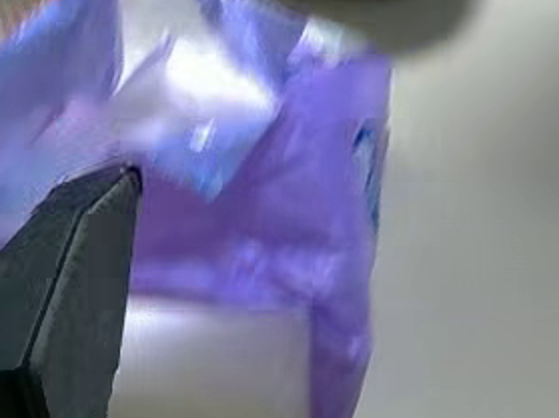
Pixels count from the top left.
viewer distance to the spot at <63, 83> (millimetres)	164
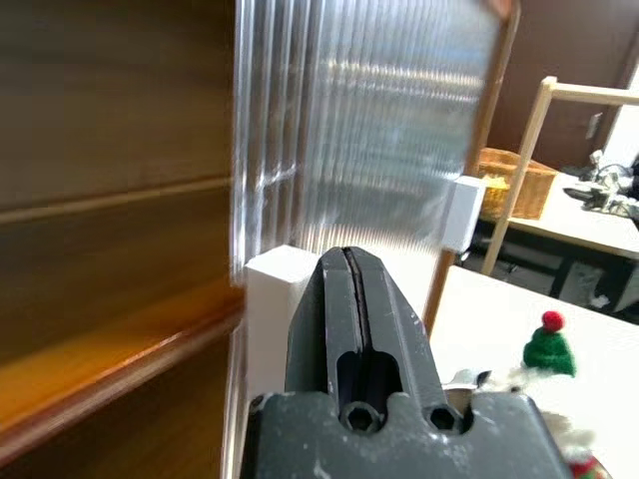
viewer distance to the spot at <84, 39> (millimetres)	109
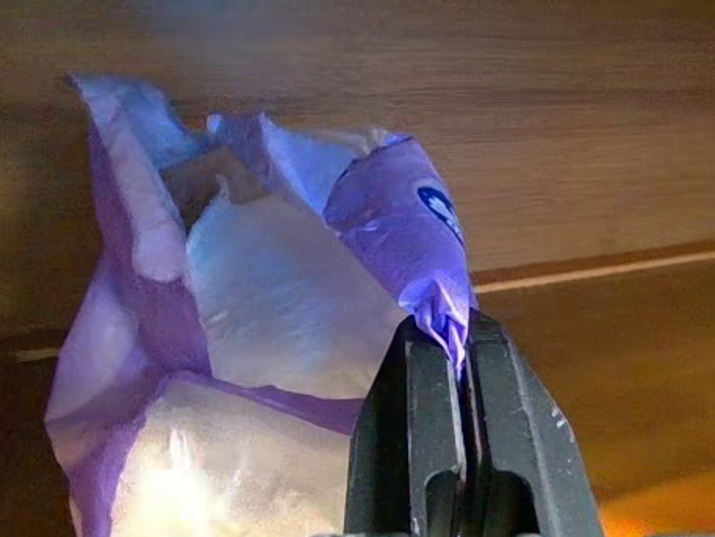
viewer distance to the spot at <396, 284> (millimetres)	96
